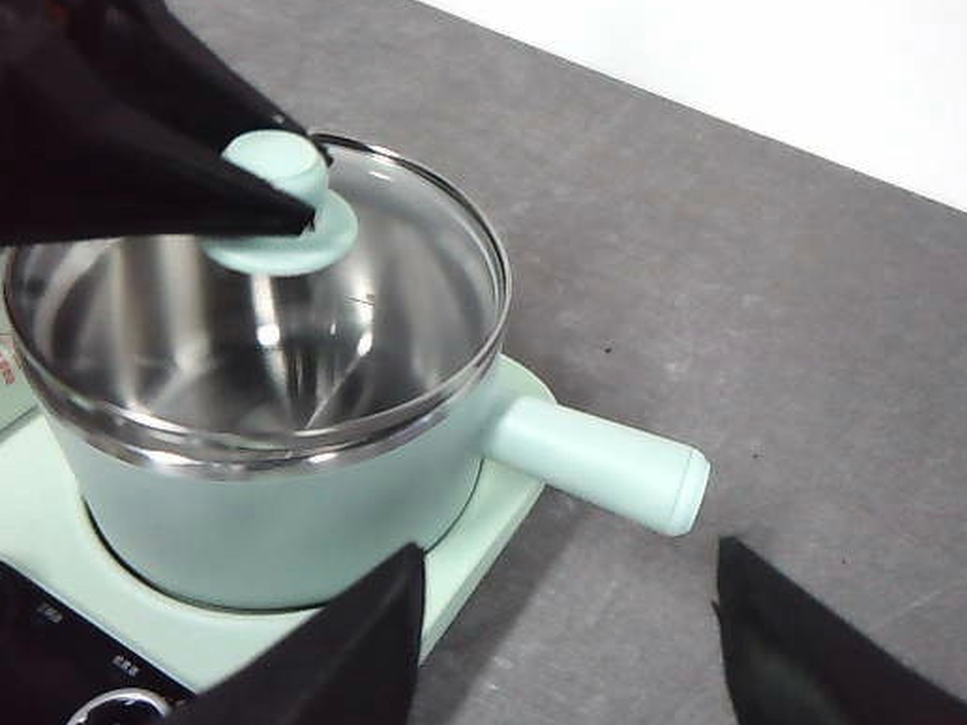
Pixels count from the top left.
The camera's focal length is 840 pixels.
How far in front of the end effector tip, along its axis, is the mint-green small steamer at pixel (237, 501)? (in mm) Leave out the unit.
113

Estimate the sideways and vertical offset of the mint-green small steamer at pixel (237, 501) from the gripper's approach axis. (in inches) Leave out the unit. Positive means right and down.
[-3.8, 2.1]

